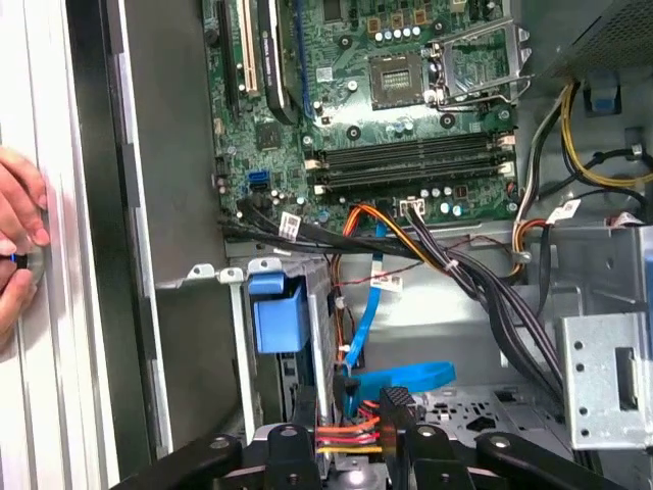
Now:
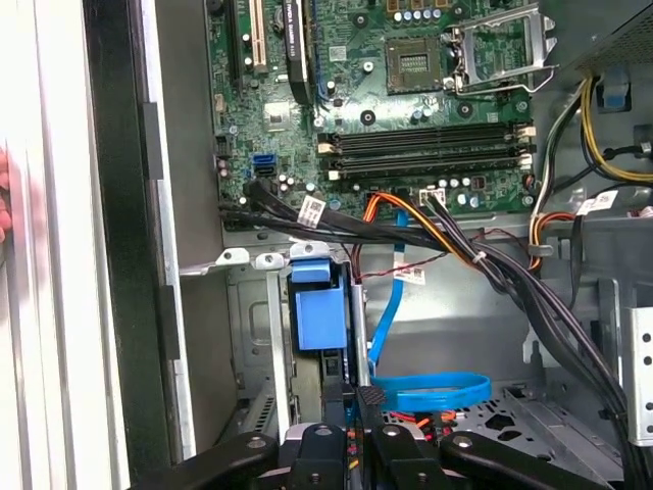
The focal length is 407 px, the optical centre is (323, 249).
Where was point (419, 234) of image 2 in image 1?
[395, 243]
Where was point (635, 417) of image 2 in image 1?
[570, 421]
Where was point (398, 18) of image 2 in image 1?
[379, 38]
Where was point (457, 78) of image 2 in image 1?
[438, 91]
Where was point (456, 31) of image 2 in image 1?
[436, 46]
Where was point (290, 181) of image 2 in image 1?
[281, 195]
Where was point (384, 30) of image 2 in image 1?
[367, 49]
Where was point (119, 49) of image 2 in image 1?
[101, 101]
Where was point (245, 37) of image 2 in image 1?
[239, 65]
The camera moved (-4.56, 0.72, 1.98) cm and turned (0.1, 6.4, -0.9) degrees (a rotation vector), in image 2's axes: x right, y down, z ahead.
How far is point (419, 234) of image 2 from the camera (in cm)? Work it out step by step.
Same point in image 1: (395, 243)
Lens distortion: small
Corrected for the turn = (395, 243) rotated by (-0.1, -6.4, 0.9) degrees = (349, 245)
Disparity in x = 349 - 419 = -70 px
Pixels from centre = 349 - 323 = 26 px
Depth = (focal length * move right - pixels from centre * move ahead) / disparity = (407 * (-4.56) - 26 * 1.98) / (-70) = (-1855.92 - 51.48) / (-70) = -1907.4 / (-70) = 27.2 cm
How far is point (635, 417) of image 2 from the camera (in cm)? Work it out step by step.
Same point in image 1: (570, 421)
Lens distortion: small
Corrected for the turn = (570, 421) rotated by (-0.1, -6.4, 0.9) degrees = (509, 415)
Disparity in x = 509 - 635 = -126 px
Pixels from centre = 509 - 323 = 186 px
Depth = (focal length * move right - pixels from centre * move ahead) / disparity = (407 * (-4.56) - 186 * 1.98) / (-126) = (-1855.92 - 368.28) / (-126) = -2224.2 / (-126) = 17.7 cm
